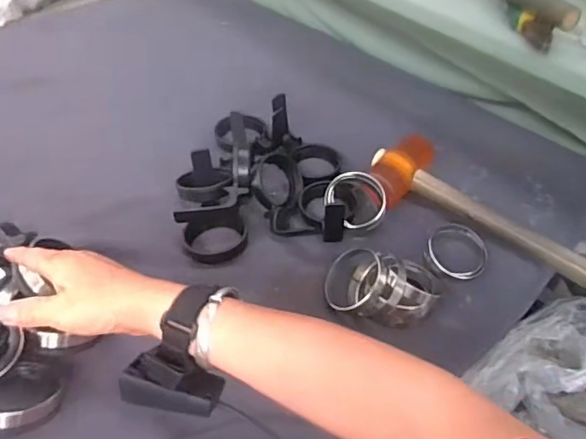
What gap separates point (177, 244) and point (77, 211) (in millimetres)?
146

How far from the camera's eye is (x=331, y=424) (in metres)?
0.358

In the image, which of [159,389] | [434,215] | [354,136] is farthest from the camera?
[354,136]

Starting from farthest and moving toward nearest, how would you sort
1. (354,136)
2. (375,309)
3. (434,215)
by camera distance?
(354,136) > (434,215) > (375,309)

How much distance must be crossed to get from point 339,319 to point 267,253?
0.116 meters

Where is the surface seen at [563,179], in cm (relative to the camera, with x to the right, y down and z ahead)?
(36.8, -5.5, 67.0)

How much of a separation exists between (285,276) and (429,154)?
267 millimetres

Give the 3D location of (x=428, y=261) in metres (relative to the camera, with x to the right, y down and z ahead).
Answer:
(0.154, 0.047, 0.577)

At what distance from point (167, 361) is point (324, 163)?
0.375 metres

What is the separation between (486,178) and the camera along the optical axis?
0.698m

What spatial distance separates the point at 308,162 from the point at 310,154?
1.3cm

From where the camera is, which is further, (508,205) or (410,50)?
(410,50)

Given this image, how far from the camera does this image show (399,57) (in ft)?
3.156

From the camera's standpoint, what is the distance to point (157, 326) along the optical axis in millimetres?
400

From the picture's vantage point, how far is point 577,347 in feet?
2.251

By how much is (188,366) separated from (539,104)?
2.151 ft

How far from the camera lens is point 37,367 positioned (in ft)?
1.657

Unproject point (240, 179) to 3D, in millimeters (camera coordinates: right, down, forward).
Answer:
(-58, -47, 625)

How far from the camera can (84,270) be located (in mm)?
425

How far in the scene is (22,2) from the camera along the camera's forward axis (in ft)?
6.605

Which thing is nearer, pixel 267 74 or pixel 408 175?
pixel 408 175

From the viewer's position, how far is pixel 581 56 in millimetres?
571

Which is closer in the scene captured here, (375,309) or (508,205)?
(375,309)
